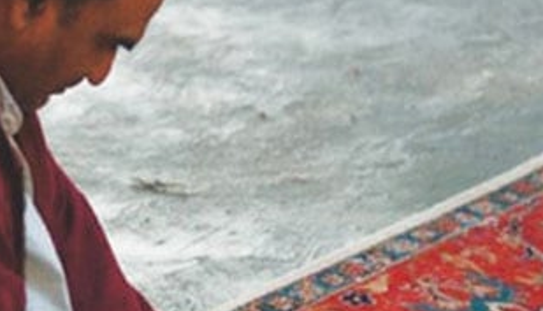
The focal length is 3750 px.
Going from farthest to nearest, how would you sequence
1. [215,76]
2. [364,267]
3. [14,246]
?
[215,76] → [364,267] → [14,246]

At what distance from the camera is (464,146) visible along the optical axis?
7106 mm

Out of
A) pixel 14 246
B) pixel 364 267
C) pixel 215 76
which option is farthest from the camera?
pixel 215 76

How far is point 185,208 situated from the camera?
664 cm

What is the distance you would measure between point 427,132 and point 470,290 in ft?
4.31

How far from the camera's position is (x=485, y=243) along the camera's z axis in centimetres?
625

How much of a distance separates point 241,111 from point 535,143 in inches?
26.4

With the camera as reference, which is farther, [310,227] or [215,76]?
[215,76]

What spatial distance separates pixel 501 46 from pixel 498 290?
221cm

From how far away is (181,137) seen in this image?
23.7 feet

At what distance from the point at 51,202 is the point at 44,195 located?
76 mm

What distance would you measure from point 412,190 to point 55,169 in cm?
250

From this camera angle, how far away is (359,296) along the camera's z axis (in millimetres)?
5916

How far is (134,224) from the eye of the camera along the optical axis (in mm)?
6499

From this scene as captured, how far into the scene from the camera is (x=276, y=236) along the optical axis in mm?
6395

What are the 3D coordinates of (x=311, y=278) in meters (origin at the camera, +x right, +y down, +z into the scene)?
(0.06, 0.20, 6.02)

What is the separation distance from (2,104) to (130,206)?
113 inches

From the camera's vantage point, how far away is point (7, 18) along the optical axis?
3.65m

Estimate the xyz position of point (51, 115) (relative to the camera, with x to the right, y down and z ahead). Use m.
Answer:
(-0.43, -0.08, 7.38)

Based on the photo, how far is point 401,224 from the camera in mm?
6391

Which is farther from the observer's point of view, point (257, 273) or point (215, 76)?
point (215, 76)

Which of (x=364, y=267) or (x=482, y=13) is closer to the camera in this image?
(x=364, y=267)

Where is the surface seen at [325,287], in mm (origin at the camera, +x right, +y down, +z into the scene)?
(87, 210, 5970)
